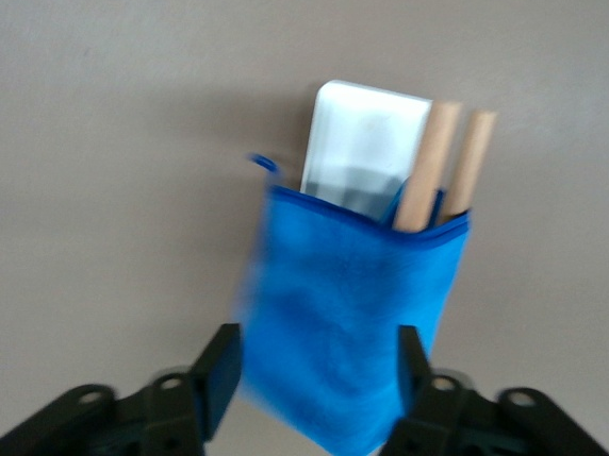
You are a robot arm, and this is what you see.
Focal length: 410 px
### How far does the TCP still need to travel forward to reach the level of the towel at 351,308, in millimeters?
approximately 54 mm

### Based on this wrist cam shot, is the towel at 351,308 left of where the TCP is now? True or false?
false

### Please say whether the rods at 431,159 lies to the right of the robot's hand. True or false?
true

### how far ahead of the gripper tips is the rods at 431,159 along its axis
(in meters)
approximately 0.049 m

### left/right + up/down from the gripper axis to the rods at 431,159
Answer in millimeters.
right 54 mm; up 81 mm

